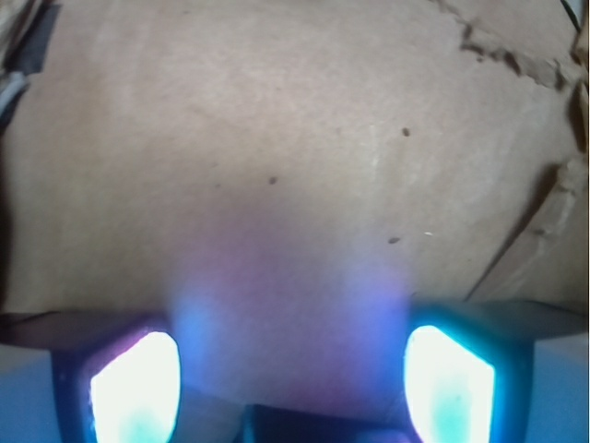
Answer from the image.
depth of the point at (310, 314)
A) 16 mm
B) 31 mm
C) 120 mm
D) 61 mm
Answer: D
Given 40 mm, is the point at (49, 113) nearer the camera than that?
A) No
B) Yes
Answer: A
How far from the camera would you say the point at (88, 249) is?
A) 59 mm
B) 29 mm
C) 14 mm
D) 119 mm
Answer: A
Estimate depth: the point at (367, 78).
A) 30 mm
B) 56 mm
Answer: B
Say whether the point at (435, 257) is located less than 80 mm from the camera that shot this.
A) Yes
B) No
Answer: A
What distance separates the point at (277, 361) from the camera?
A) 472 mm
B) 62 mm
C) 240 mm
D) 122 mm
Answer: B
Are the camera and the point at (436, 37) separated by more than 100 mm?
A) Yes
B) No
Answer: B
Let me check the distance from the point at (367, 78) to the point at (435, 257).
A) 57 mm
B) 87 mm
C) 37 mm
D) 132 mm
Answer: C
